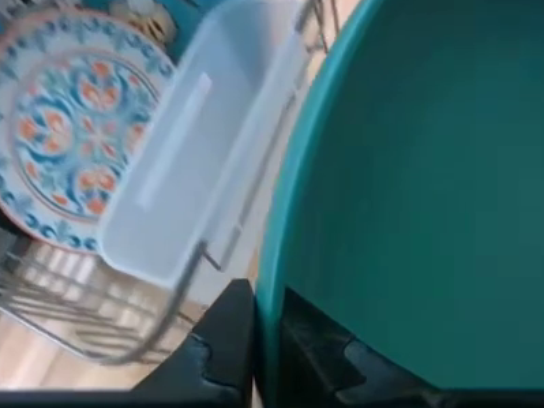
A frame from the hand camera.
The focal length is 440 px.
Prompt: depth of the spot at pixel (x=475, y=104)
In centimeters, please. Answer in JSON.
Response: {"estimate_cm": 14.0}

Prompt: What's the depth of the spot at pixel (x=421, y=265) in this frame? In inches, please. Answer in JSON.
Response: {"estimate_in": 5.6}

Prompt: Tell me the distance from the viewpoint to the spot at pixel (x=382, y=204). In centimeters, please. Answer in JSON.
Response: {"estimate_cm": 13.2}

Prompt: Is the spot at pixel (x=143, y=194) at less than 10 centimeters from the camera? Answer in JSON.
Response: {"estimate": false}

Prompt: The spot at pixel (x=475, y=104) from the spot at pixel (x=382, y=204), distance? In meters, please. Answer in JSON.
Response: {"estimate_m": 0.042}

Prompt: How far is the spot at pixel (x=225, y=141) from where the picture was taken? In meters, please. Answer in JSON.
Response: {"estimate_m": 0.325}

